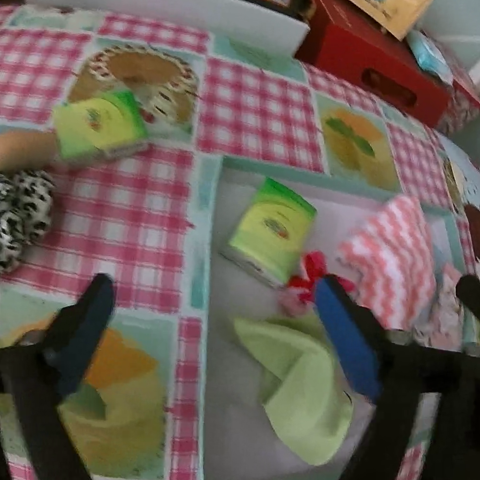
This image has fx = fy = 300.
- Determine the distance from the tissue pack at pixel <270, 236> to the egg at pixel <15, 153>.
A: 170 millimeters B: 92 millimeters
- A
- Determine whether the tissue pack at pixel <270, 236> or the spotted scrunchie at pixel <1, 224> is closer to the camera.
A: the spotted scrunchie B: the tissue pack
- A
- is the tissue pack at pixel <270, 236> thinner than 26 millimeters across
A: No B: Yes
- A
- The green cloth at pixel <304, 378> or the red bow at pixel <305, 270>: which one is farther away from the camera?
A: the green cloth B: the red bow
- B
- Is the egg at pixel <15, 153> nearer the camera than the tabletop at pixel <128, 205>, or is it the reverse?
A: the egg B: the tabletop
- A
